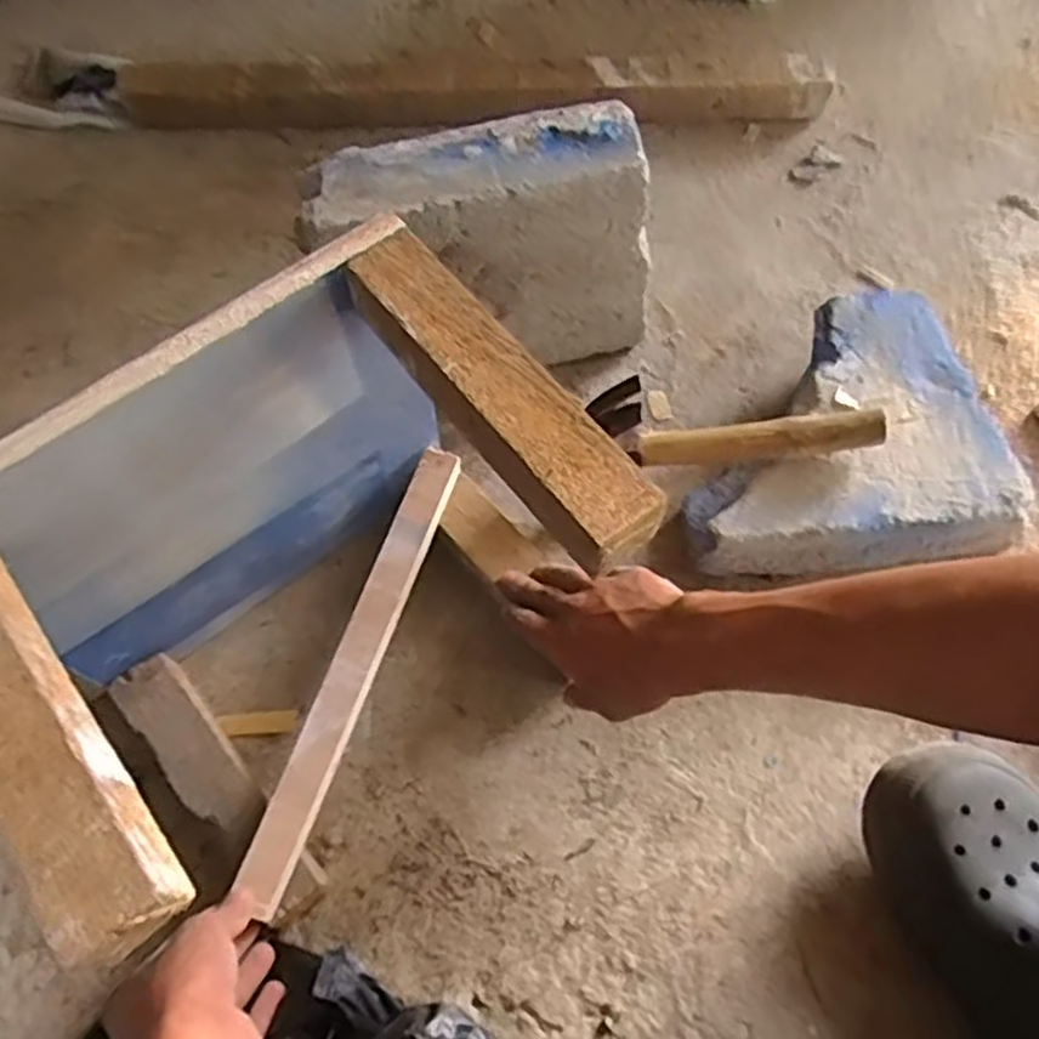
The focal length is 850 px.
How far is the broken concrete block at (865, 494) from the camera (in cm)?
65.4
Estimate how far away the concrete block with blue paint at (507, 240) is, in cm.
64.9
